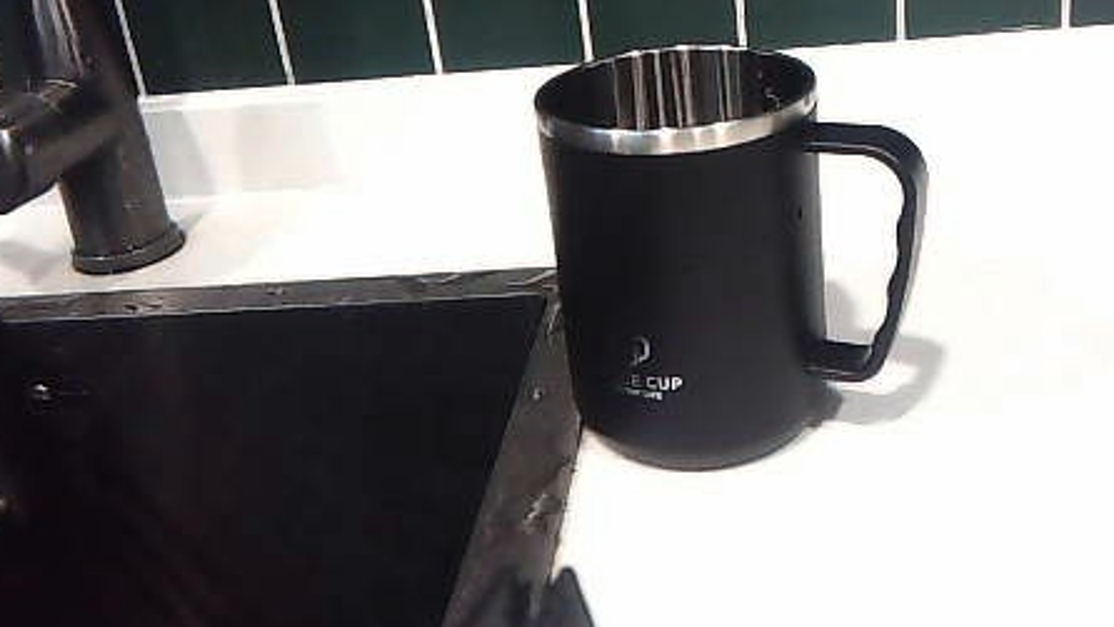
* **the mug seen at (695,258) distance from viewpoint (m):** 0.319
* **estimated depth of the small white logo seen at (643,370) (m):** 0.330
* **the mug seen at (695,258) aperture needed (m):** 0.107
